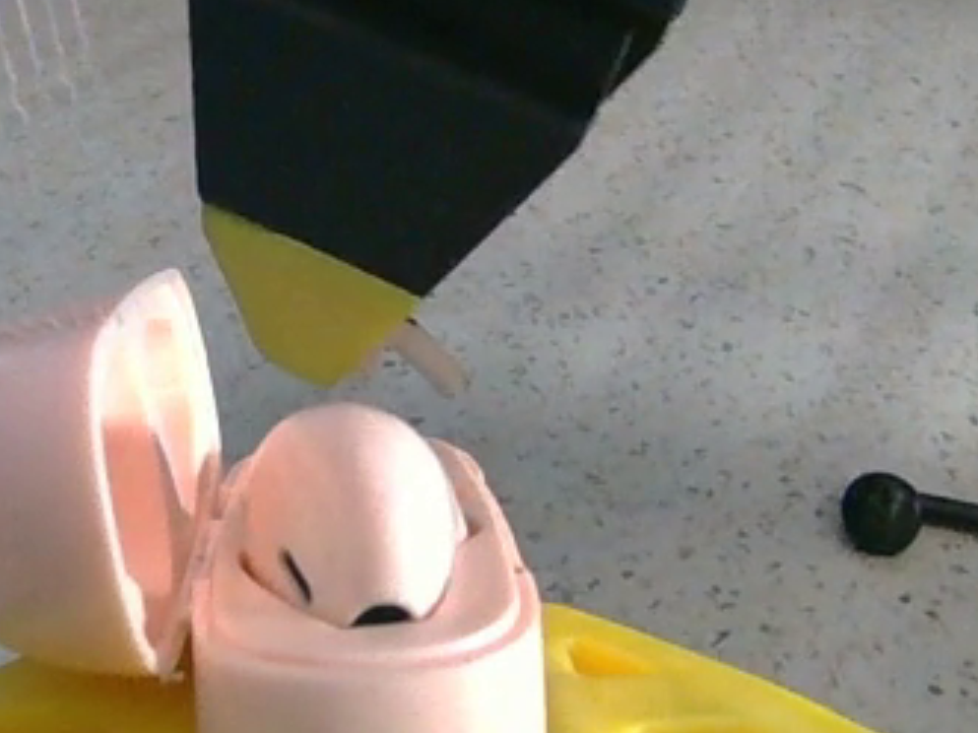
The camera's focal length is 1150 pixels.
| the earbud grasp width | 1.3 cm. |
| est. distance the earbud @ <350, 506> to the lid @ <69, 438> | 1.6 cm. |
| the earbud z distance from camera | 6.4 cm. |
